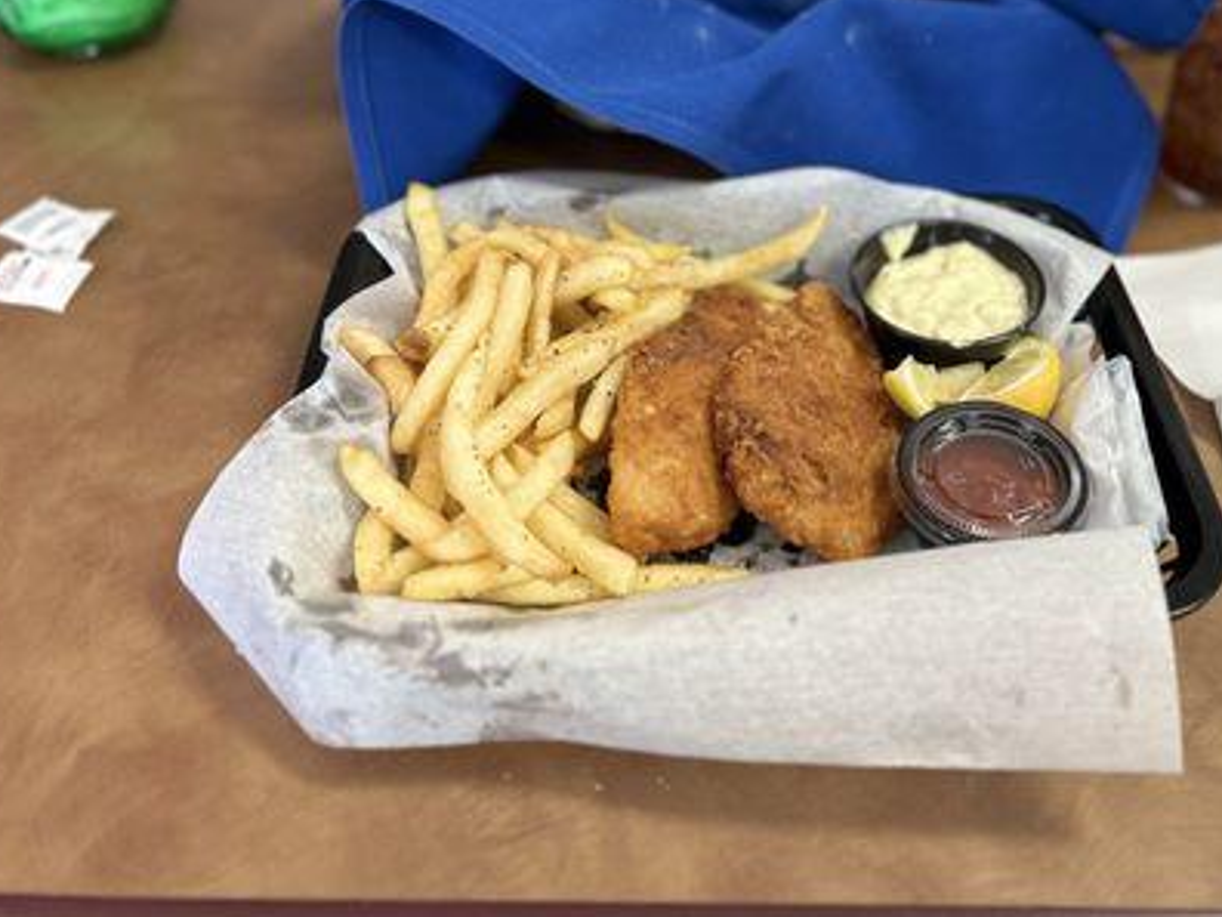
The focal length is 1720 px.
The longest visible dimension of the paper-lined food tray at (711, 643) is 9.9 inches.
From the look of it, the paper-lined food tray at (711, 643) is 17.4 inches from the camera.
